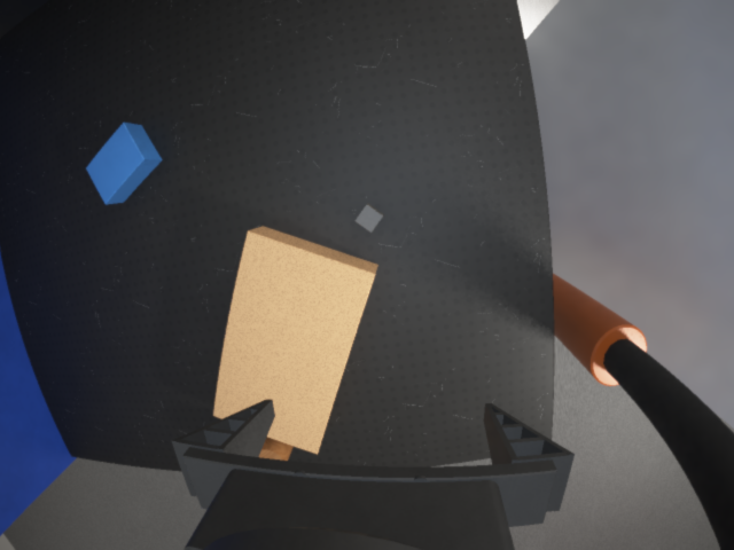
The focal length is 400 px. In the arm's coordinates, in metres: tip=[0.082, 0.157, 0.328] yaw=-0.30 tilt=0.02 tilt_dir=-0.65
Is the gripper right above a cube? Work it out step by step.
Cube: pixel (369, 218)
Going straight down, the gripper lands at: (394, 263)
Gap right in the image: about -0.025 m
Gap up in the image: about 0.055 m
Image right, in the arm's axes = (cos(yaw), sin(yaw)) = (cos(-0.30), sin(-0.30)) = (0.955, -0.296)
Image up, in the arm's axes = (-sin(yaw), cos(yaw)) = (0.296, 0.955)
Move = gap right * image right + gap up * image up = -0.025 * (0.955, -0.296) + 0.055 * (0.296, 0.955) = (-0.008, 0.060) m
Target = tip + move = (0.082, 0.157) + (-0.008, 0.060) = (0.074, 0.217) m
Distance to move = sqrt((-0.008)^2 + 0.060^2) = 0.061 m
Lined up (within 0.02 m)? 0.061 >= 0.02, so no
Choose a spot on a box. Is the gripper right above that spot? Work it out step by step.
Box: pixel (290, 332)
Going straight down, the gripper lands at: (394, 263)
Gap right in the image: about -0.115 m
Gap up in the image: about -0.067 m
Image right, in the arm's axes = (cos(yaw), sin(yaw)) = (cos(-0.30), sin(-0.30)) = (0.955, -0.296)
Image up, in the arm's axes = (-sin(yaw), cos(yaw)) = (0.296, 0.955)
Move = gap right * image right + gap up * image up = -0.115 * (0.955, -0.296) + (-0.067) * (0.296, 0.955) = (-0.130, -0.030) m
Target = tip + move = (0.082, 0.157) + (-0.130, -0.030) = (-0.048, 0.127) m
Distance to move = sqrt((-0.130)^2 + (-0.030)^2) = 0.133 m
Lined up (within 0.02 m)? 0.133 >= 0.02, so no
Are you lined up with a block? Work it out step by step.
Block: pixel (123, 163)
Going straight down, the gripper lands at: (394, 263)
Gap right in the image: about -0.331 m
Gap up in the image: about 0.138 m
Image right, in the arm's axes = (cos(yaw), sin(yaw)) = (cos(-0.30), sin(-0.30)) = (0.955, -0.296)
Image up, in the arm's axes = (-sin(yaw), cos(yaw)) = (0.296, 0.955)
Move = gap right * image right + gap up * image up = -0.331 * (0.955, -0.296) + 0.138 * (0.296, 0.955) = (-0.275, 0.230) m
Target = tip + move = (0.082, 0.157) + (-0.275, 0.230) = (-0.193, 0.387) m
Distance to move = sqrt((-0.275)^2 + 0.230^2) = 0.359 m
Lined up (within 0.02 m)? 0.359 >= 0.02, so no
